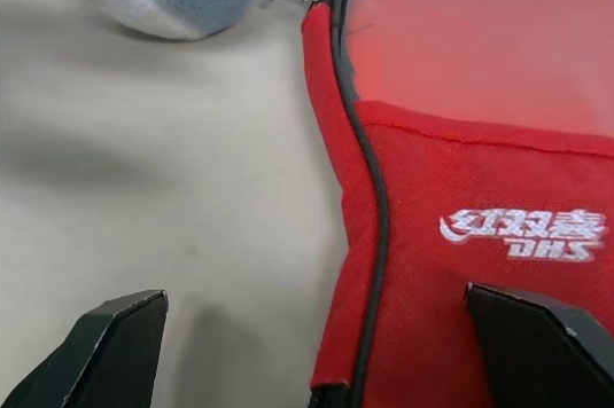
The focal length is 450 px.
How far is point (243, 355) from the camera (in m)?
0.108
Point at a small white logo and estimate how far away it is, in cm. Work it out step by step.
Pixel: (522, 235)
Opposite edges: (439, 233), (604, 235)
Size in pixels = sqrt((604 - 439)^2 + (235 - 233)^2) = 165 px
Actual size ≈ 4.0 cm
Depth = focal length * actual size / size in pixels = 450 * 4.0 / 165 = 10.9 cm
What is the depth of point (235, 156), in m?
0.145
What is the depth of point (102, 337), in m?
0.070
